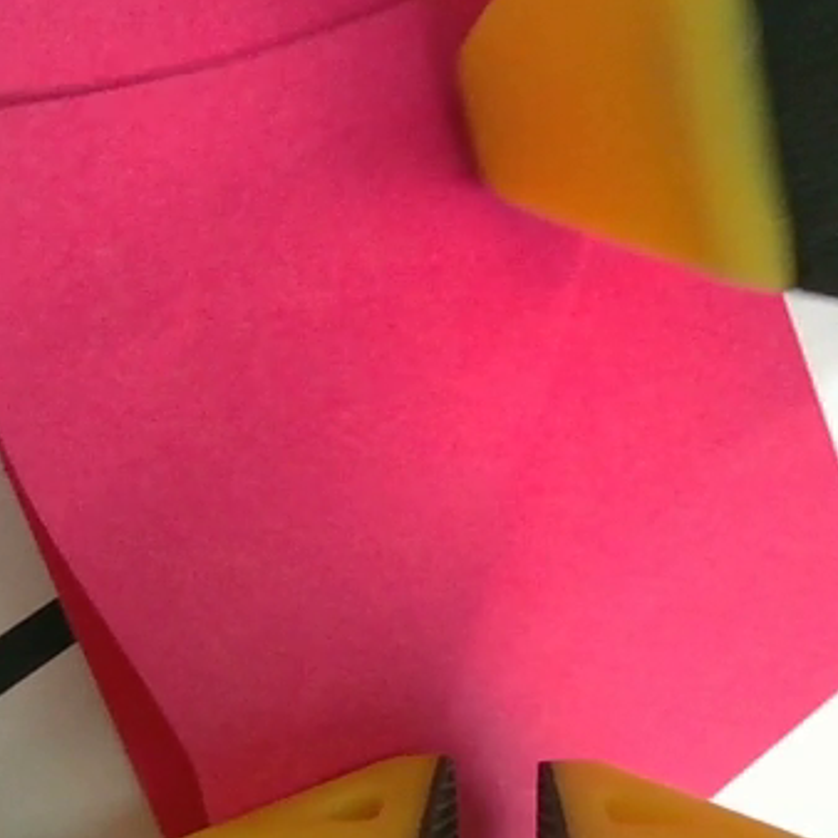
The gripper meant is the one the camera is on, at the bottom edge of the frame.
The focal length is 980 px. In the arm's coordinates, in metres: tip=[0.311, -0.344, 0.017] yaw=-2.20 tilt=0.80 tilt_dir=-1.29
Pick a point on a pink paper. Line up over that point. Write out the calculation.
Pink paper: pixel (400, 467)
Going straight down, the gripper lands at: (470, 795)
Offset right in the picture ~ -0.009 m
Offset up in the picture ~ 0.033 m
Picture right, in the arm's axes = (cos(yaw), sin(yaw)) = (cos(-2.20), sin(-2.20)) = (-0.589, -0.808)
Picture up, in the arm's axes = (-sin(yaw), cos(yaw)) = (0.808, -0.589)
Move = offset right * picture right + offset up * picture up = -0.009 * (-0.589, -0.808) + 0.033 * (0.808, -0.589) = (0.032, -0.012) m
New position = tip + move = (0.311, -0.344) + (0.032, -0.012) = (0.343, -0.356) m
Distance to move = sqrt(0.032**2 + (-0.012)**2) = 0.034 m
Lined up before moving (within 0.02 m)? 0.034 >= 0.02, so no
